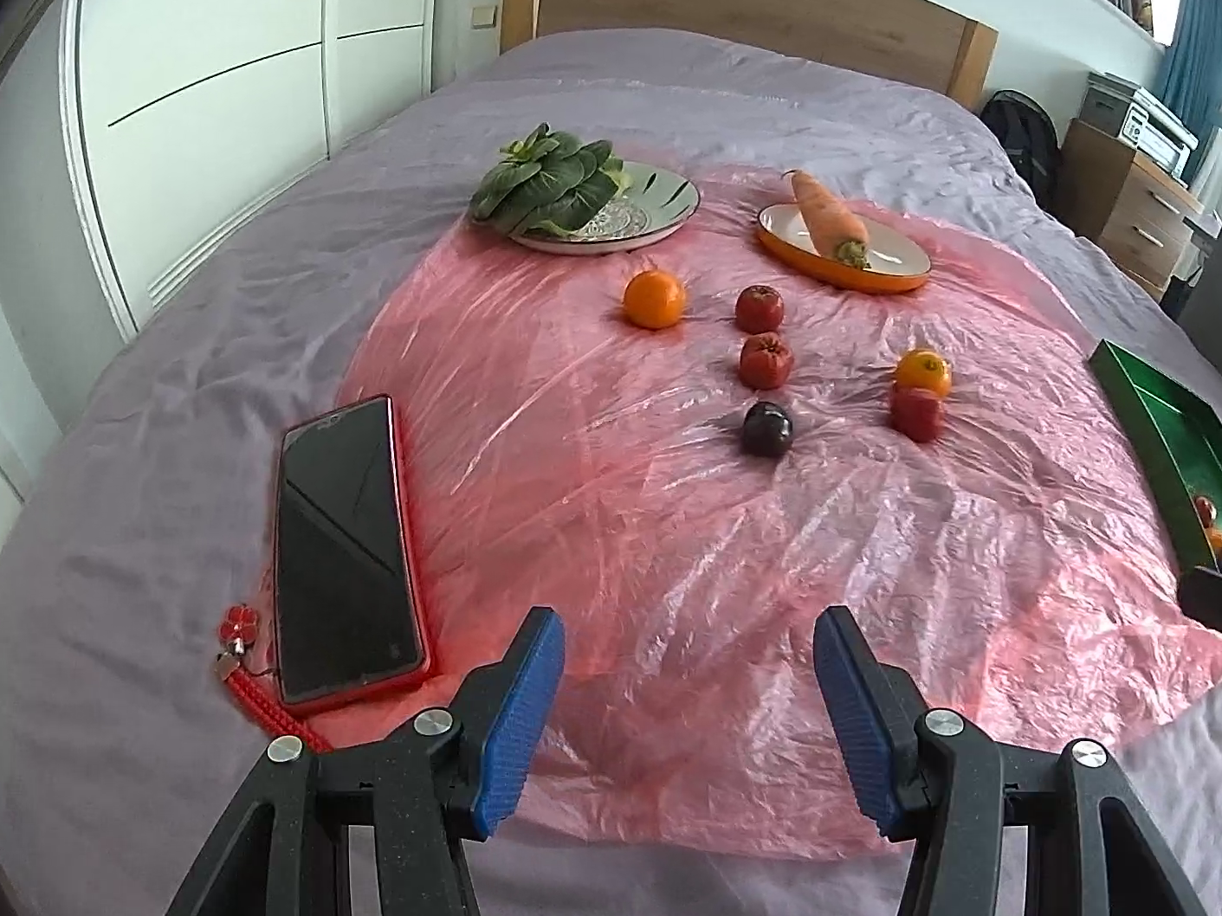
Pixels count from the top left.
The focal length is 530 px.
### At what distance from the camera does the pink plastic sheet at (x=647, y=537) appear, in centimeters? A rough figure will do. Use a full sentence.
The camera sees the pink plastic sheet at (x=647, y=537) at a depth of 21 cm.

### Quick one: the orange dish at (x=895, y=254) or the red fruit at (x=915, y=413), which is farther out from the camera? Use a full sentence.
Seen from the camera, of the red fruit at (x=915, y=413) and the orange dish at (x=895, y=254) the further one is the orange dish.

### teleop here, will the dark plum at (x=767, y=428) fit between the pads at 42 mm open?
yes

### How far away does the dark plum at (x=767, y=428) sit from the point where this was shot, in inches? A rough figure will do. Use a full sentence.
The distance between the lens and the dark plum at (x=767, y=428) is 10 in.

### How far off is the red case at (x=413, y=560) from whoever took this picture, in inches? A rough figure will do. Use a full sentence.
The distance between the lens and the red case at (x=413, y=560) is 8 in.

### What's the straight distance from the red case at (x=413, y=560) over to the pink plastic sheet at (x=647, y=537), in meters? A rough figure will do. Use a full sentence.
The segment joining the red case at (x=413, y=560) and the pink plastic sheet at (x=647, y=537) has a length of 0.10 m.

